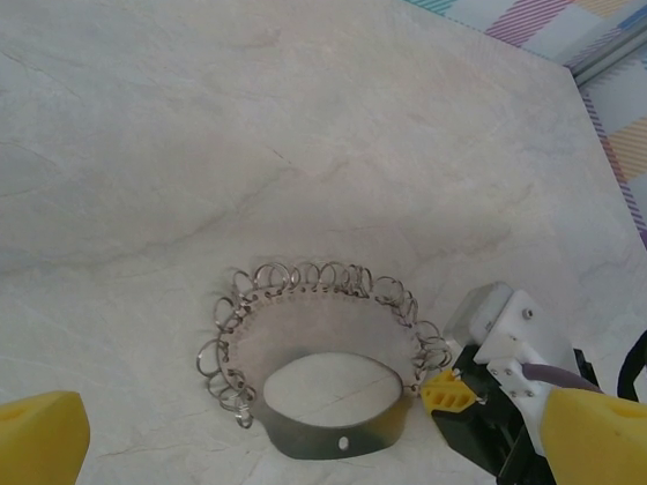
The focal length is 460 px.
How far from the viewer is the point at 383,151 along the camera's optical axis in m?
0.438

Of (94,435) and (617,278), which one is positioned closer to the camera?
(94,435)

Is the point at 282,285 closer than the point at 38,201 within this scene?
No

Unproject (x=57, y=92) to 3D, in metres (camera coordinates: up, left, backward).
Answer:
(0.098, 0.174, -0.289)

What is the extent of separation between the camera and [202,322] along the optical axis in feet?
0.933

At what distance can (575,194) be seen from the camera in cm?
61.4

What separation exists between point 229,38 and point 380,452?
1.153 ft

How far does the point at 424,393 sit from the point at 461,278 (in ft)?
0.458

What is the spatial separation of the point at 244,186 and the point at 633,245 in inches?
23.31

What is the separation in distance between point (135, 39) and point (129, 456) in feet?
0.943

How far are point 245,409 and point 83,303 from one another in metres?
0.114

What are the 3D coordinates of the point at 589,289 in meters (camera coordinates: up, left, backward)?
(-0.056, -0.316, -0.544)

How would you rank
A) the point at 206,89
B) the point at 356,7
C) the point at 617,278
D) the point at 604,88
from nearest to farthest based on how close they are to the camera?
the point at 206,89 < the point at 356,7 < the point at 617,278 < the point at 604,88

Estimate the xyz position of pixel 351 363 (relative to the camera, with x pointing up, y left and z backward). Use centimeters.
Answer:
(-8.8, -2.0, -33.1)

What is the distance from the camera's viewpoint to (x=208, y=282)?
0.296 meters

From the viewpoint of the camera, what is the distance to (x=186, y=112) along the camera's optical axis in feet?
1.101

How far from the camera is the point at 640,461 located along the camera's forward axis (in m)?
0.069

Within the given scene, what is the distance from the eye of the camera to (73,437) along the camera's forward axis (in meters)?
0.088

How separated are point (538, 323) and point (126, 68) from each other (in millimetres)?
317

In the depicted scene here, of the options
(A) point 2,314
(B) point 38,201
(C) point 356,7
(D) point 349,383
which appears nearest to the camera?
(A) point 2,314

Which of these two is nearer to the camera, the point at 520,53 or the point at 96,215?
the point at 96,215

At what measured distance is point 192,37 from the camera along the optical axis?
1.198 feet

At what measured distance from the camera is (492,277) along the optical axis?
1.496 feet
